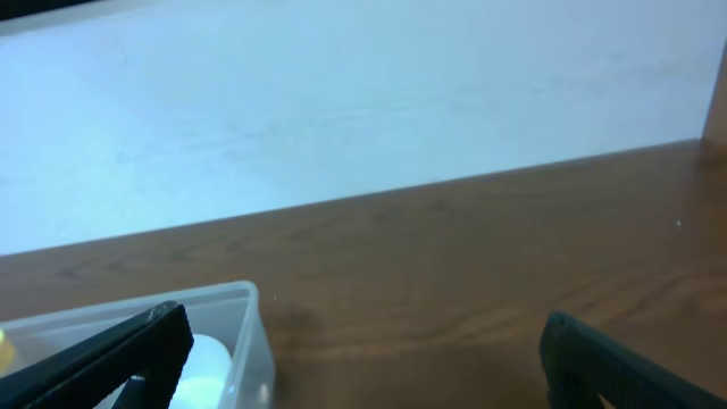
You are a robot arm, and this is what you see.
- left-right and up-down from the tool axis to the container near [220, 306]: 5 inches left, then 6 inches down
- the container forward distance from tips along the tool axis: 7 inches
